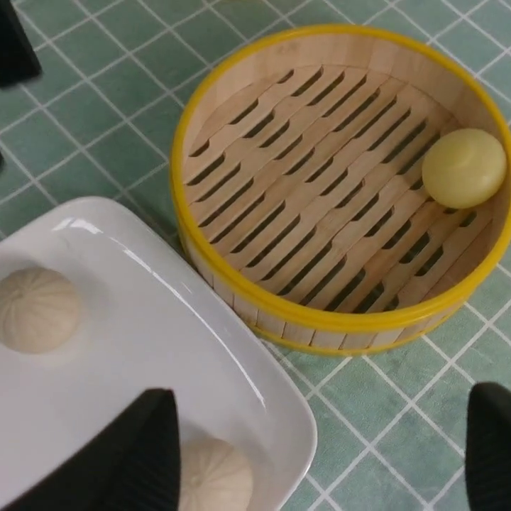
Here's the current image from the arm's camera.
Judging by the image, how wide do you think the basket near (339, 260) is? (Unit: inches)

about 8.9 inches

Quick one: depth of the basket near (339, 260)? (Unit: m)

about 0.422 metres

